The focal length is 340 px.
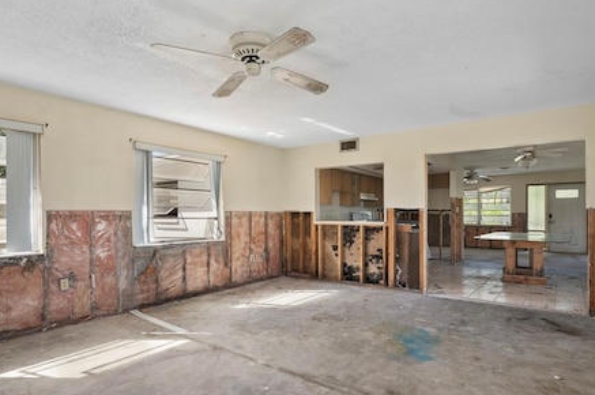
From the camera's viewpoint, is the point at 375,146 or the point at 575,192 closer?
the point at 375,146

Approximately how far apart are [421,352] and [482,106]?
10.2 feet

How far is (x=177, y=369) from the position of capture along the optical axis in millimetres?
2792

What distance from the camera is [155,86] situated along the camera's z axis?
3760 millimetres

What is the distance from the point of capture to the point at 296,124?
5.18 meters

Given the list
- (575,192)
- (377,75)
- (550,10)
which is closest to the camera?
(550,10)

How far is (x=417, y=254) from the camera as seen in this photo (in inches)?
224

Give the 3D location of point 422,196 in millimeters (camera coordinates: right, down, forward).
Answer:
(2032, 5, 5306)

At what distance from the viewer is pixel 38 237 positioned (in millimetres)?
3943

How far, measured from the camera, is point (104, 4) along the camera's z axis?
7.63 ft

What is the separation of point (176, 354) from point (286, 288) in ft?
9.67

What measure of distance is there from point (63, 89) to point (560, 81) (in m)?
5.24

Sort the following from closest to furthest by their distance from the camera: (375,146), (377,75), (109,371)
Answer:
(109,371) → (377,75) → (375,146)

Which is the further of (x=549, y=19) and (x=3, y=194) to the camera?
(x=3, y=194)

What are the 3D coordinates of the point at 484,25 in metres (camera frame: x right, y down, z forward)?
(1.36, -1.24, 2.44)

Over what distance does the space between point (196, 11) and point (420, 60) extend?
1.87 meters

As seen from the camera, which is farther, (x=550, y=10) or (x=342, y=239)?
(x=342, y=239)

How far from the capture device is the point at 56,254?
4025 mm

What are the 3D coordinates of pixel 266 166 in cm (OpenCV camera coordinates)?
(-59, -58, 681)

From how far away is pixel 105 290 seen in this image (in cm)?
437

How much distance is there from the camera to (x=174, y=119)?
16.5 ft

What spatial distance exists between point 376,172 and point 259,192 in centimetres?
372

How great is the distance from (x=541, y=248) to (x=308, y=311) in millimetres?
4782
